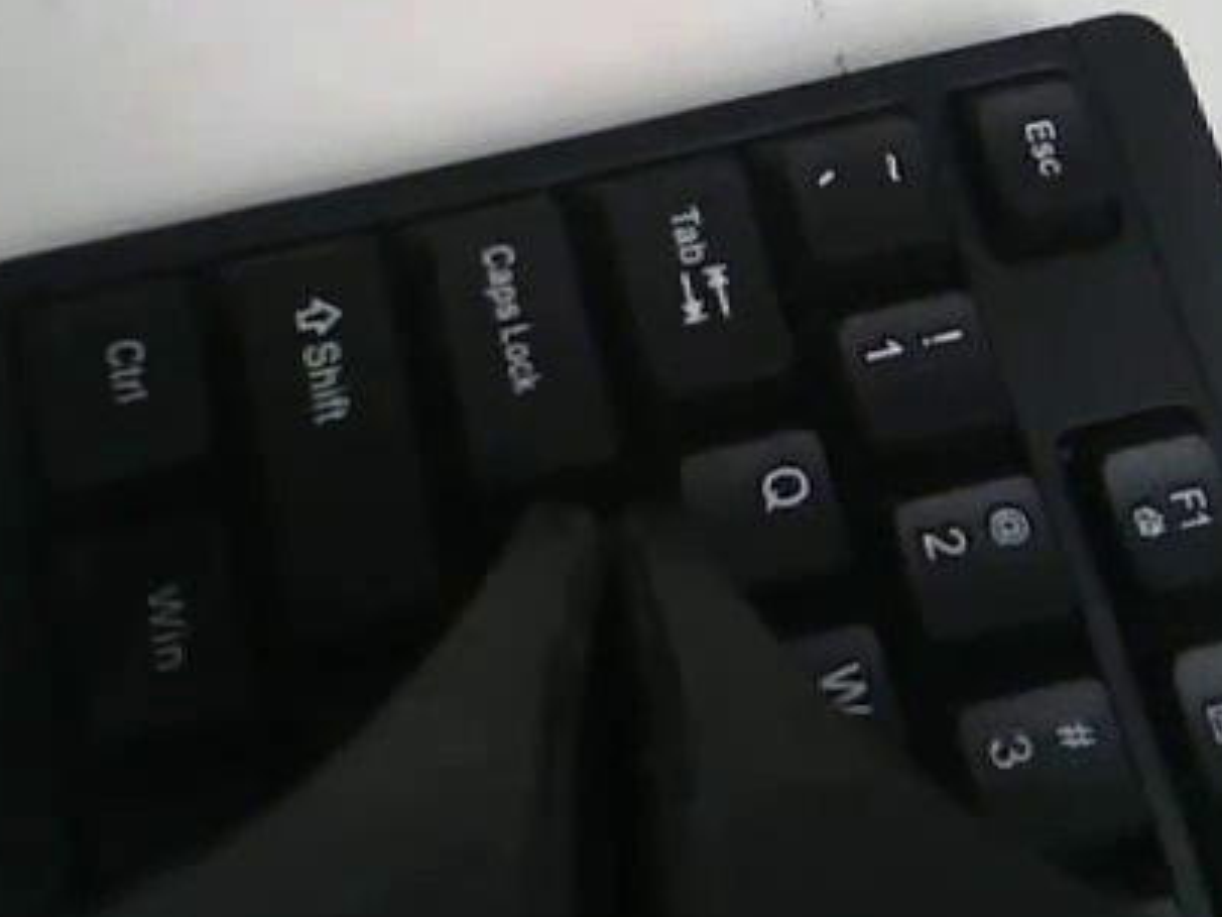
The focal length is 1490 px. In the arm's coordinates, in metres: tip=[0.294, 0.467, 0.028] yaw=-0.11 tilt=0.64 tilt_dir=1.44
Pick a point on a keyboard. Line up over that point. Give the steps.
Keyboard: at (930, 319)
Where the gripper would land: (580, 694)
Gap right in the image ≈ 0.034 m
Gap up in the image ≈ 0.036 m
Image right, in the arm's axes = (cos(yaw), sin(yaw)) = (cos(-0.11), sin(-0.11)) = (0.994, -0.110)
Image up, in the arm's axes = (-sin(yaw), cos(yaw)) = (0.110, 0.994)
Move = gap right · image right + gap up · image up = 0.034 · (0.994, -0.110) + 0.036 · (0.110, 0.994) = (0.038, 0.032) m
Target = tip + move = (0.294, 0.467) + (0.038, 0.032) = (0.332, 0.499) m
Distance to move = √(0.038² + 0.032²) = 0.050 m
Lined up before the move (within 0.02 m)? 0.050 ≥ 0.02, so no
